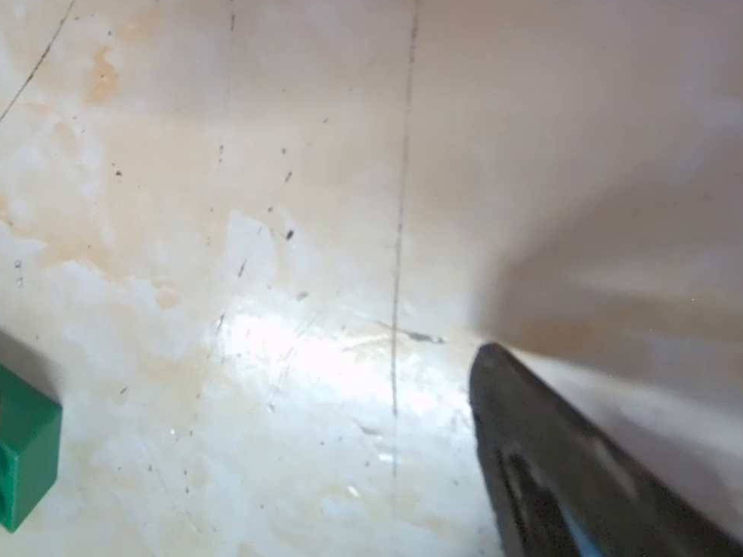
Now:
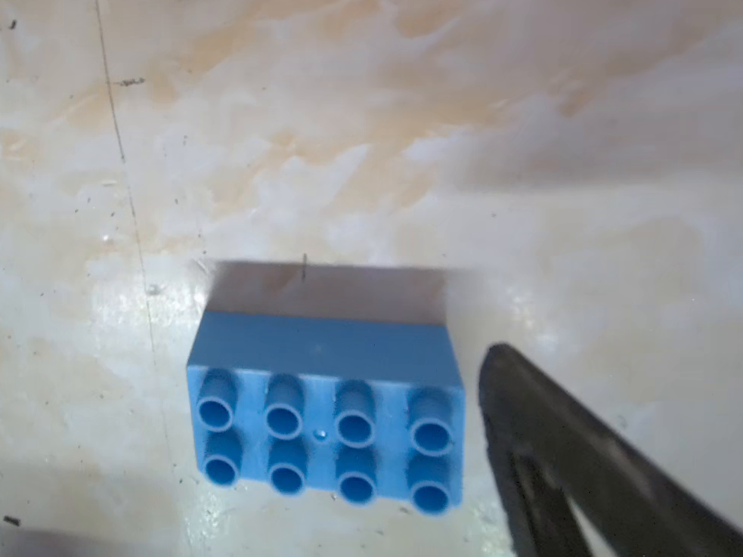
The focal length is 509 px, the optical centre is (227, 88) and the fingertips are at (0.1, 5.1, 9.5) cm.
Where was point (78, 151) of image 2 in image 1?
[340, 385]
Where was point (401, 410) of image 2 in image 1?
out of view
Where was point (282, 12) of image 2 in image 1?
[672, 330]
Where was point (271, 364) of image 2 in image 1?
out of view
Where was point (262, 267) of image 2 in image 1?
out of view
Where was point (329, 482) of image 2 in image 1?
out of view
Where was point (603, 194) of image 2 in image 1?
out of view
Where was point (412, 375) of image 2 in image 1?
out of view
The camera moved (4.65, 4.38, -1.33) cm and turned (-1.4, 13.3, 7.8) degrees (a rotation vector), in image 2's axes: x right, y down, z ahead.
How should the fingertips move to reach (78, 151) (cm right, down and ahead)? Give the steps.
Same point in image 1: (340, 385)
Lens distortion: small
Without the rotation = (340, 385) rotated by (1.4, -13.3, -7.8) degrees = (256, 350)
Disparity in y = 350 - 151 = 199 px
Pixels from centre = 350 - 88 = 262 px
Depth = (focal length · move down - pixels from centre · move ahead) / disparity = (509 · 4.38 - 262 · (-1.33)) / 199 = (2229.42 - (-348.46)) / 199 = 2577.88 / 199 = 13.0 cm
Right of the camera = (x - centre x) · depth / focal length = (78 - 227) · 13.0 / 509 = -3.8 cm
Down from the camera = (y - centre y) · depth / focal length = (151 - 88) · 13.0 / 509 = 1.6 cm
From the fingertips = (right, down, depth) - fingertips = (-3.8, 1.6, 13.0) - (0.1, 5.1, 9.5) = (-3.9, -3.5, 3.5) cm
Between the fingers? no
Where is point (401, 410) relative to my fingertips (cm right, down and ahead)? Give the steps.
Same point in image 1: out of view, so can't triangulate
Depth by eye ≈ 11.4 cm
Right of the camera ≈ 3.9 cm
Down from the camera ≈ 6.7 cm
From the fingertips = (right, down, depth) - fingertips = (3.9, 6.7, 11.4) - (0.1, 5.1, 9.5) = (3.8, 1.6, 1.9) cm
Between the fingers? no
